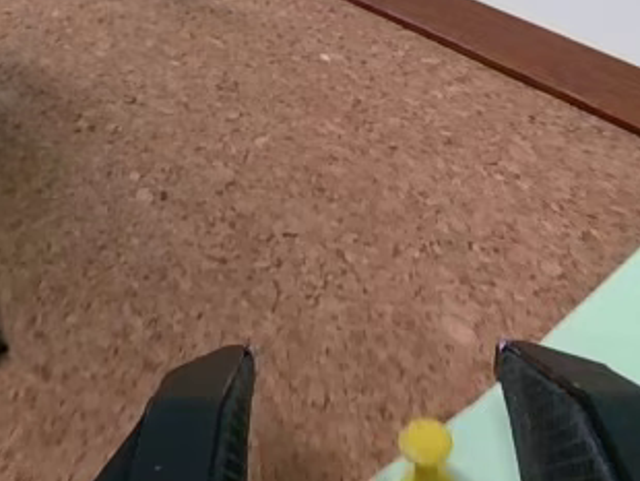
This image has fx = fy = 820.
Note to self: check how much farther point (x=73, y=67) is from the camera than point (x=595, y=277).

5.7 centimeters

Note to self: check how much farther point (x=71, y=385) is from the camera than the yellow pushpin at pixel (x=426, y=467).

2.5 centimeters

Note to self: check how much farther point (x=19, y=201) is from the camera than point (x=236, y=403).

7.3 centimeters

From where this photo was taken, how far away is point (x=347, y=236)?

14.5 centimeters

What distance is point (x=85, y=341) from the camera at?

13.1 centimeters

Distance from the yellow pushpin at pixel (x=426, y=467) to point (x=236, y=403)?

2.9 centimeters

